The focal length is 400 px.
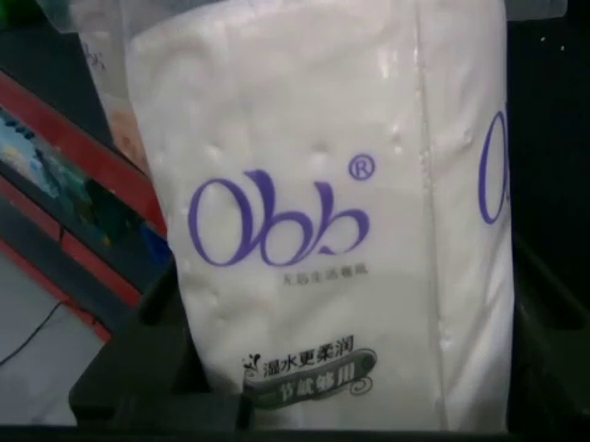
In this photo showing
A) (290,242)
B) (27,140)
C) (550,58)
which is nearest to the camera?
(290,242)

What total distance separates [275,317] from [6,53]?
0.673m

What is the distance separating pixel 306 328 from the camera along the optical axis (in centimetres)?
7.3

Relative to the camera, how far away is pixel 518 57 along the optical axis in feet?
1.450

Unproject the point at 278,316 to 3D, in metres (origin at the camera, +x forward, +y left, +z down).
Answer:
(0.073, 0.003, 0.017)

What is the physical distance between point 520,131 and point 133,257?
2.435 feet

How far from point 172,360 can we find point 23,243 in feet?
4.739

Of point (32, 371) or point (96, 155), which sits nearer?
point (96, 155)

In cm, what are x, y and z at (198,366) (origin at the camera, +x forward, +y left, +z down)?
(8.1, 1.9, 2.9)

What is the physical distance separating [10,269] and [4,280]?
0.124 feet

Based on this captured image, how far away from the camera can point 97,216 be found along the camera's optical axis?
822mm

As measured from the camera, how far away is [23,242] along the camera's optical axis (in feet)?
4.170

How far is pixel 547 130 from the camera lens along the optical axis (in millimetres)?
459

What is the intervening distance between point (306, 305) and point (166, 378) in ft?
0.092

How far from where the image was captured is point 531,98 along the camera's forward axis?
0.454 m

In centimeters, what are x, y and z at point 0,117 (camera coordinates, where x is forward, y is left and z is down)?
(91.3, 64.9, -23.0)

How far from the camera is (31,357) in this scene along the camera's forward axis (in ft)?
3.900

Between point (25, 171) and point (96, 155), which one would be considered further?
point (25, 171)

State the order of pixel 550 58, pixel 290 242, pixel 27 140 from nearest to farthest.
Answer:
pixel 290 242 → pixel 550 58 → pixel 27 140

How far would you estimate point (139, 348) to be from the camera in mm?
79

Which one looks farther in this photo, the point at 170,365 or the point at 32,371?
the point at 32,371

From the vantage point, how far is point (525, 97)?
0.457m

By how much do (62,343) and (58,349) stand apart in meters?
0.019
